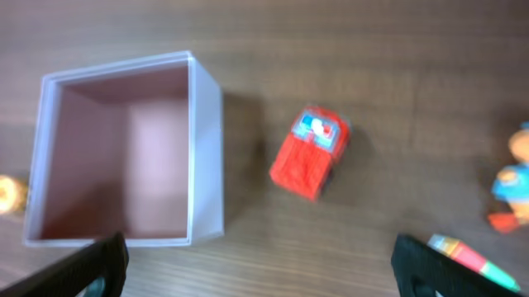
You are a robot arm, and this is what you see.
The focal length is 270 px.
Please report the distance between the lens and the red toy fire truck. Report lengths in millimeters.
257
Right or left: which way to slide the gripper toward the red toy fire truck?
right
